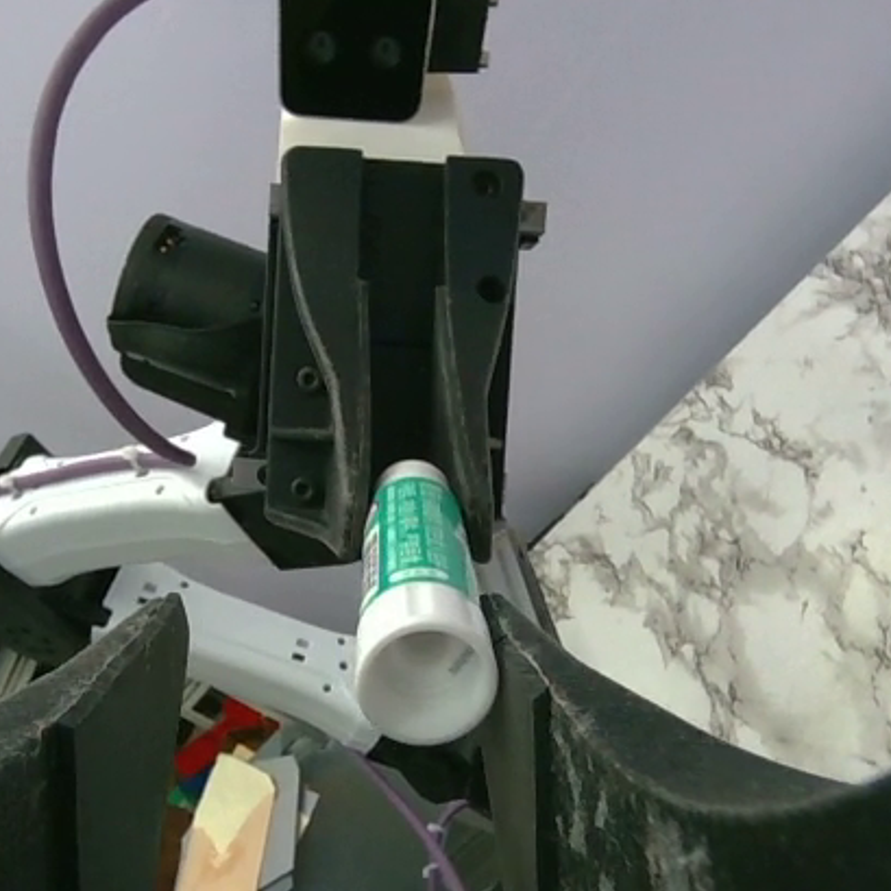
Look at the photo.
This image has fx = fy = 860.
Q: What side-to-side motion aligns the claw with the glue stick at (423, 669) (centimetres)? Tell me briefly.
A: Close to 1.5 centimetres right.
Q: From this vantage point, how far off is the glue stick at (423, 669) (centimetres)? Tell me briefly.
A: 12.2 centimetres or so.
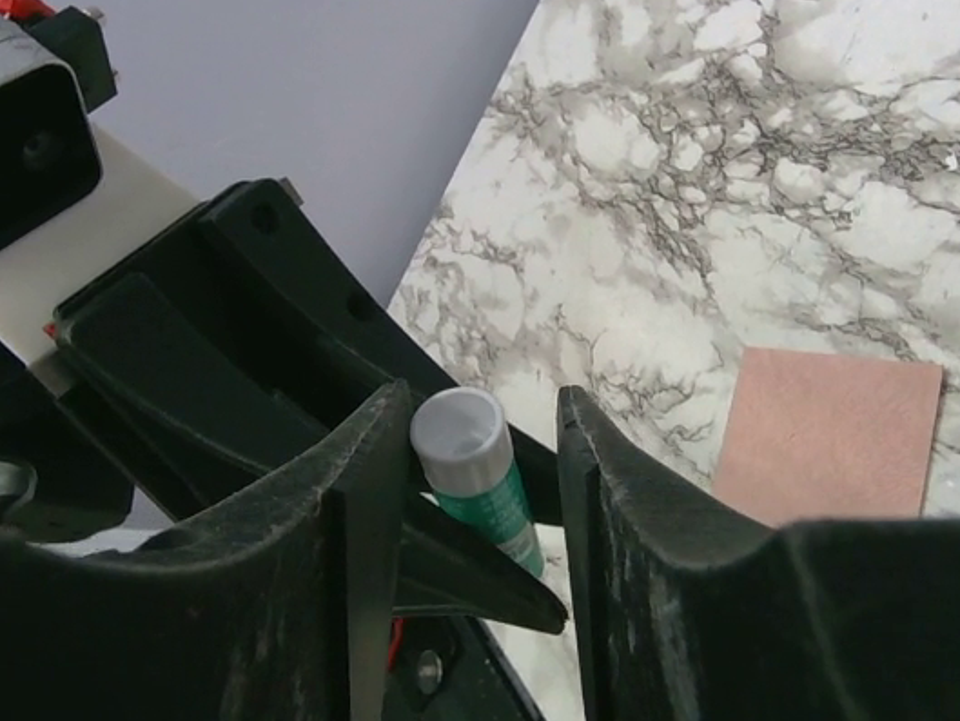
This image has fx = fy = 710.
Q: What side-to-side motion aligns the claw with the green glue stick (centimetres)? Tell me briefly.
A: Close to 0.4 centimetres left.
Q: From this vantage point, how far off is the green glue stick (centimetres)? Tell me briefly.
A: 14.1 centimetres or so.
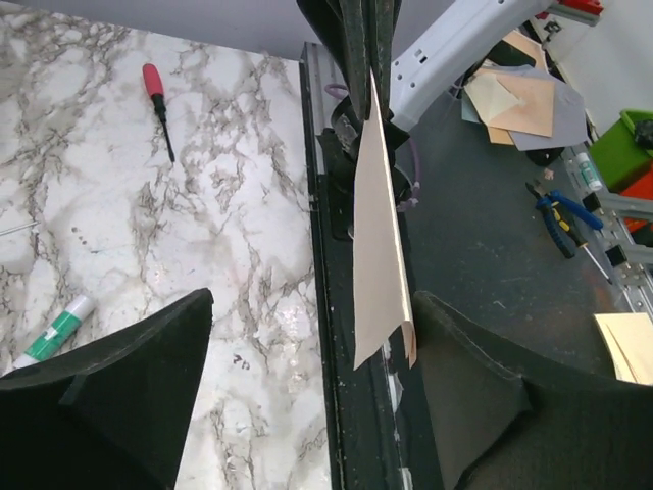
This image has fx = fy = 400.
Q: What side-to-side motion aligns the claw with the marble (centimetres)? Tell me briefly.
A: Close to 21.7 centimetres left.
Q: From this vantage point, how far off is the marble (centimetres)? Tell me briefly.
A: 46.2 centimetres or so.
